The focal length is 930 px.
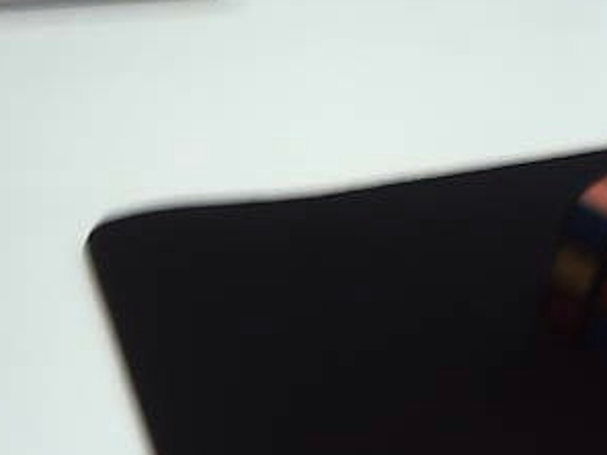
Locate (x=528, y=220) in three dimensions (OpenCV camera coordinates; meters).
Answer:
(0.096, -0.003, 0.396)

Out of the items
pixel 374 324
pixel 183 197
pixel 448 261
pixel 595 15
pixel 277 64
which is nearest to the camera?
pixel 374 324

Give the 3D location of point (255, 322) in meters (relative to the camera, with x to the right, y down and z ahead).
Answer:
(-0.017, 0.034, 0.333)

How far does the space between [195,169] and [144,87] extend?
0.255ft

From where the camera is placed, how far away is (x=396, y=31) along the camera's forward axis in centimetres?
54.1

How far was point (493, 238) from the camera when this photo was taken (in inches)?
15.09

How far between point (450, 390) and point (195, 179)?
155mm

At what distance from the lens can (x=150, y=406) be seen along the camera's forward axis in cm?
29.8

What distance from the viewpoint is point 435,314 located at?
13.49 inches

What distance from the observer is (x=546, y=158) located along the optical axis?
1.438 ft

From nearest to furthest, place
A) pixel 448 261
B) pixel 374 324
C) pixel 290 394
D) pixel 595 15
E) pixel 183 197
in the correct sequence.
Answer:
pixel 290 394 < pixel 374 324 < pixel 448 261 < pixel 183 197 < pixel 595 15

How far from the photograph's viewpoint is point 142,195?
0.394 metres

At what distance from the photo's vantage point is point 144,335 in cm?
32.4

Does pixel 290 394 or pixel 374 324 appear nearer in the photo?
pixel 290 394

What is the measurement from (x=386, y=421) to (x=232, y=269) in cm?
9.1

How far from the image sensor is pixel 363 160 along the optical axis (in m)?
0.429

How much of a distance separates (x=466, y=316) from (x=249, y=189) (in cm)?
11.5

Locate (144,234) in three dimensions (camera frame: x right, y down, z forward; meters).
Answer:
(-0.063, 0.003, 0.369)

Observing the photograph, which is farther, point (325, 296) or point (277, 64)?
point (277, 64)

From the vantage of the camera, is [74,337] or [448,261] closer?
[74,337]

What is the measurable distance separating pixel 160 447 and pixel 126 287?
3.01 inches

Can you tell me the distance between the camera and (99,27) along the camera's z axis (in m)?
0.514

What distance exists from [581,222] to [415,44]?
0.242 metres
